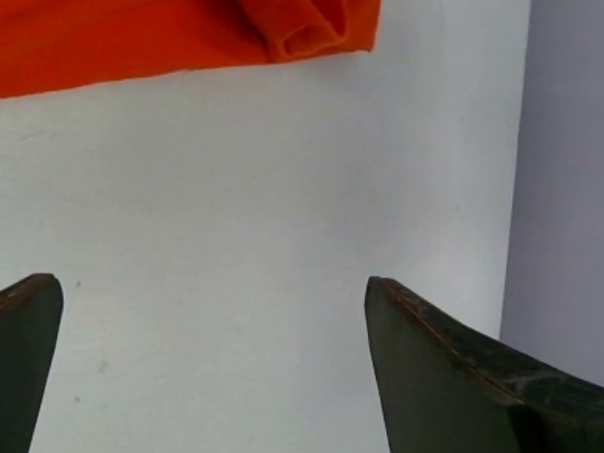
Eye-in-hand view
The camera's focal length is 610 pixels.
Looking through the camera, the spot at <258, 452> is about 40.7 cm away.
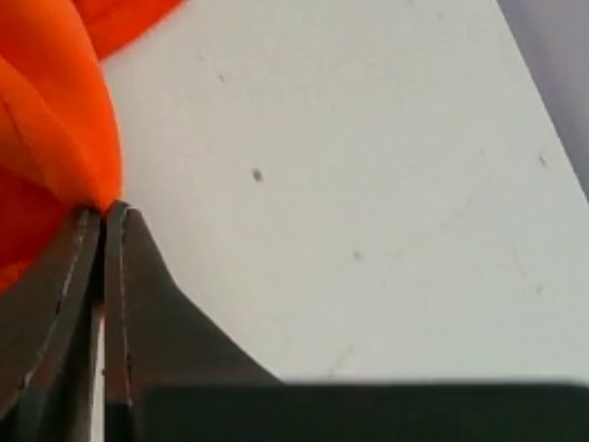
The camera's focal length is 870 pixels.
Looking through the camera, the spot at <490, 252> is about 54.7 cm away.
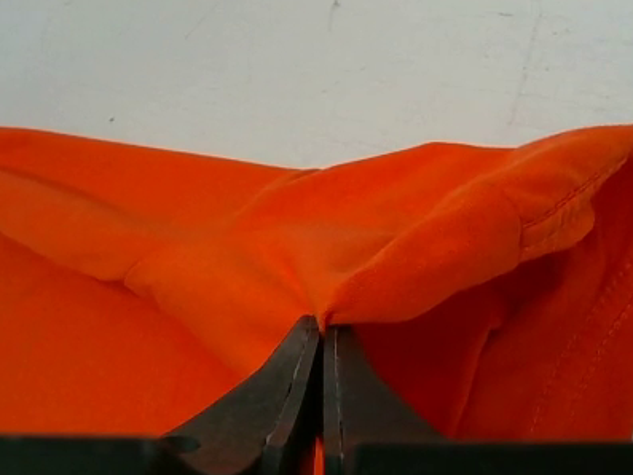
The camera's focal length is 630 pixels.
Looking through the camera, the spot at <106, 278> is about 33.3 cm away.
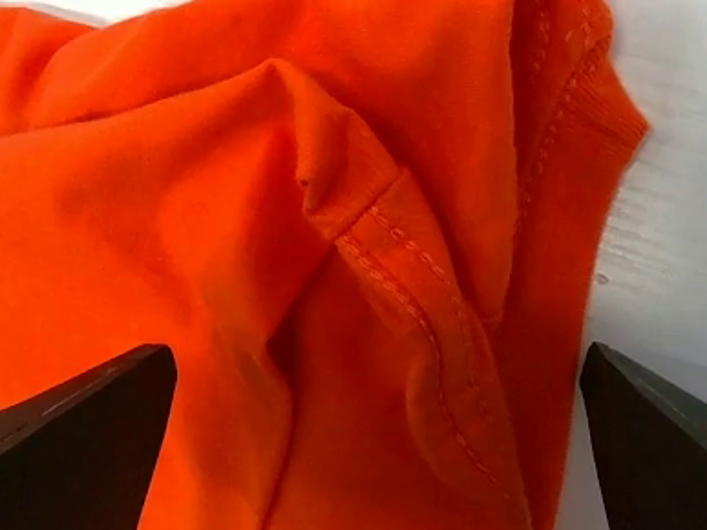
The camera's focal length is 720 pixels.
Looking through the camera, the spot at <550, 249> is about 14.2 cm away.
